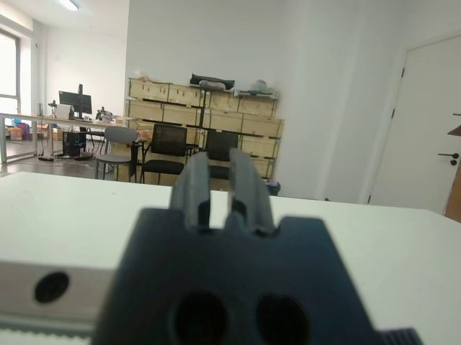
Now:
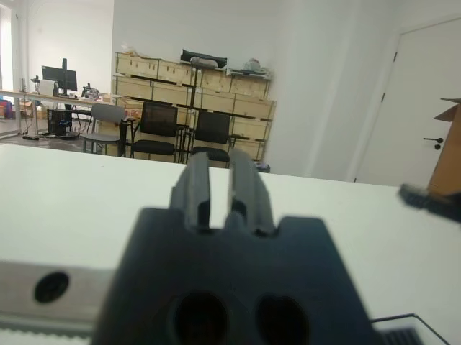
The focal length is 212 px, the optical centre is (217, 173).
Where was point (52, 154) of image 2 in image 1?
[65, 181]
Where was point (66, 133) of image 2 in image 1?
[80, 154]
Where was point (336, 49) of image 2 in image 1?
[342, 68]
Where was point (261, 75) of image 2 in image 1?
[268, 95]
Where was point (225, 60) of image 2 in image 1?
[232, 82]
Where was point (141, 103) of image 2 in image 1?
[152, 124]
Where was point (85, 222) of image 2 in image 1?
[95, 259]
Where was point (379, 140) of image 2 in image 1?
[392, 156]
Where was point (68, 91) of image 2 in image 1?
[83, 114]
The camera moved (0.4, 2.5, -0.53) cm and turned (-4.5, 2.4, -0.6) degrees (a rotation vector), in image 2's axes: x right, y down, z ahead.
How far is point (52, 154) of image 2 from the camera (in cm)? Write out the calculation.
Match in image 1: (65, 181)
Lens distortion: small
With the camera's turn undone = (65, 181) rotated by (4.5, -2.4, 0.6) degrees = (51, 163)
Shift in y = 163 - 154 = 9 px, too small to triangulate
Depth ≈ 57.7 cm
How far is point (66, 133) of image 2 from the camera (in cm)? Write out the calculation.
Match in image 1: (80, 154)
Lens distortion: small
With the camera's turn undone = (80, 154) rotated by (4.5, -2.4, 0.6) degrees = (66, 135)
Shift in y = 135 - 133 = 2 px, too small to triangulate
Depth ≈ 390.4 cm
